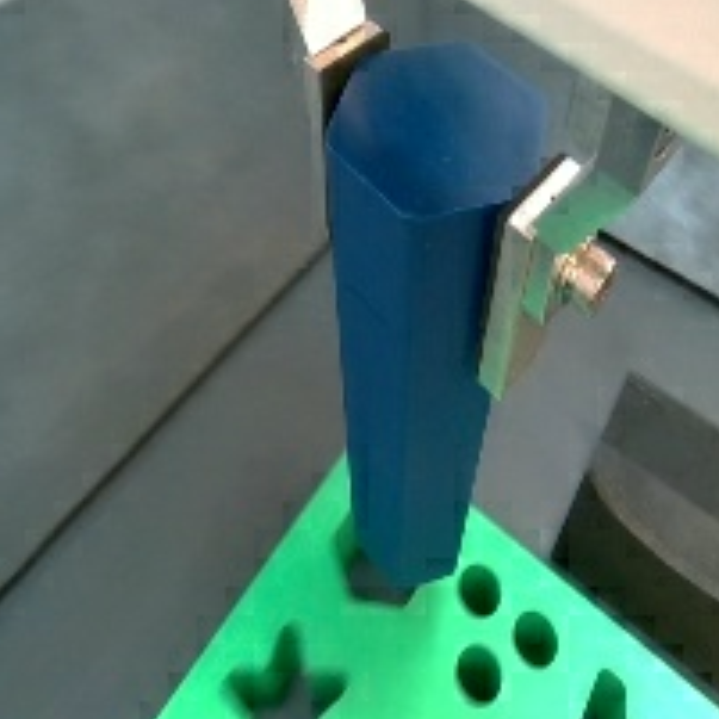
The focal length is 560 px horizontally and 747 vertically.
Calculate the distance from the spot at pixel (26,26) to the spot at pixel (252,245). I need it in m. Just the number.
Answer:
0.168
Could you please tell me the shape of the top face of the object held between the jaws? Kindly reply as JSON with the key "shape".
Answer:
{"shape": "hexagon"}
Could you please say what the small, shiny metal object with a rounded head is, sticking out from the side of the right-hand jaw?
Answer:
It looks like a screw or bolt.
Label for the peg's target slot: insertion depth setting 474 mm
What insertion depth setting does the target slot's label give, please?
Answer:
474 mm
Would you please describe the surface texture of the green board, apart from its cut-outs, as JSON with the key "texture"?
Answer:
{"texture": "smooth and plain"}
I want to know how far the spot at pixel (699,402) is from the long blue bar at (413,327). I need it in m. Just the number.
Answer:
0.350
What's the depth to the spot at pixel (5,659), in m? Just the number.
Answer:
0.314
